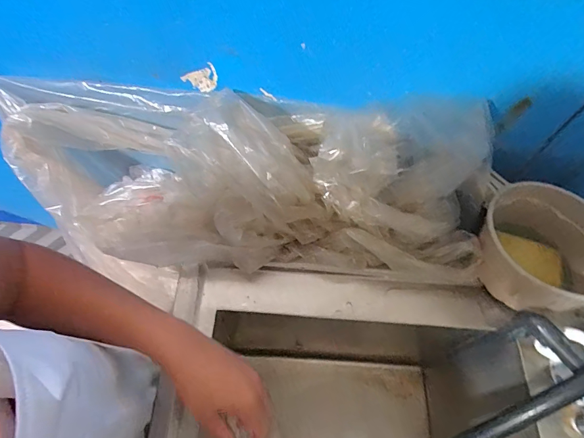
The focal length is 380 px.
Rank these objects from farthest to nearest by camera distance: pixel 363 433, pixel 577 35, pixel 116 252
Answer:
pixel 363 433, pixel 116 252, pixel 577 35

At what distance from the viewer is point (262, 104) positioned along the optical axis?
55.9 cm

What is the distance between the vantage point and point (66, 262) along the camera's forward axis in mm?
382

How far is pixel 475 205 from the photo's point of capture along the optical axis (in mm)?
552

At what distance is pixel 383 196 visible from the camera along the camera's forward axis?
1.746 feet

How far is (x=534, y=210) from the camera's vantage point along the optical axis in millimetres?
597

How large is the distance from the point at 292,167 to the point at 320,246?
0.404 feet

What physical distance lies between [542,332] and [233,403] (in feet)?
1.230

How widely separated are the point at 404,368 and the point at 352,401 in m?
0.132

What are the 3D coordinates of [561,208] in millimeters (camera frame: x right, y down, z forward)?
(396, -15, 578)

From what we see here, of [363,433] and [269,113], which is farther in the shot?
[363,433]

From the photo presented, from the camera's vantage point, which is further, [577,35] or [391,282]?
[391,282]

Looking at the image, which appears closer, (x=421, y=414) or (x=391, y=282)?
(x=391, y=282)

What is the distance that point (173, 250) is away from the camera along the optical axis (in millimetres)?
527

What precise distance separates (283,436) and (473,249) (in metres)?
0.536

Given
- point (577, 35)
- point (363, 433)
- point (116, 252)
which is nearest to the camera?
point (577, 35)

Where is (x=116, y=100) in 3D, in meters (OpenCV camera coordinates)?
(-0.269, -0.180, 0.568)

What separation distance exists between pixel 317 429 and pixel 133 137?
0.674 m

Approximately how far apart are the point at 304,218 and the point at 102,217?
0.323 m

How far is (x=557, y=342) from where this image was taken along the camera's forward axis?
0.461 m

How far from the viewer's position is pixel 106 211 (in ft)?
1.943

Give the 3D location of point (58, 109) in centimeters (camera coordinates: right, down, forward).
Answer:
(-36.1, -16.9, 57.2)

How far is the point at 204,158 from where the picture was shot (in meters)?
0.453
